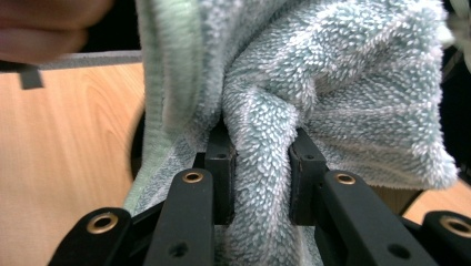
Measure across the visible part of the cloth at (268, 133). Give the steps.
Actual size ≈ 11.5 cm
Opposite edges: (144, 133), (442, 133)
Size in pixels = 442 − 144 = 298 px
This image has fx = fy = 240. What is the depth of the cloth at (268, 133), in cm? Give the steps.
Depth = focal length × actual size ÷ size in pixels = 240 × 11.5 ÷ 298 = 9.3 cm
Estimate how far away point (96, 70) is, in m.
0.351
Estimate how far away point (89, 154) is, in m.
0.249
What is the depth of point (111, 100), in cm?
31.4
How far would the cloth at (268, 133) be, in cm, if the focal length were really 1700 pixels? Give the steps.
Depth = focal length × actual size ÷ size in pixels = 1700 × 11.5 ÷ 298 = 65.6 cm
